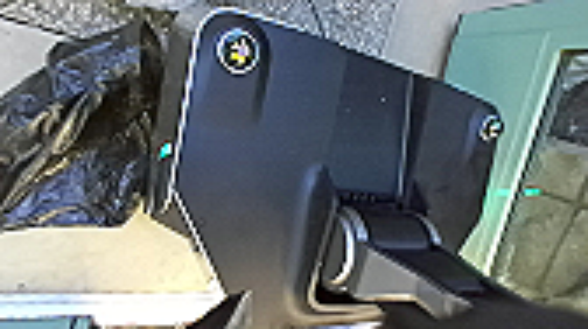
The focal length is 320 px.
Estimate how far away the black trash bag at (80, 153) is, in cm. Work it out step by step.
Real size: about 30.1 cm
Endpoints: (80, 43), (80, 222)
Apparent size = 222 - 43 = 179 px
Distance = focal length * real size / apparent size = 320 * 30.1 / 179 = 53.8 cm
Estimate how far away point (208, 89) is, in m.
0.397
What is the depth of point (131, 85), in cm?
54.0
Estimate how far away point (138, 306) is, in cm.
73.1
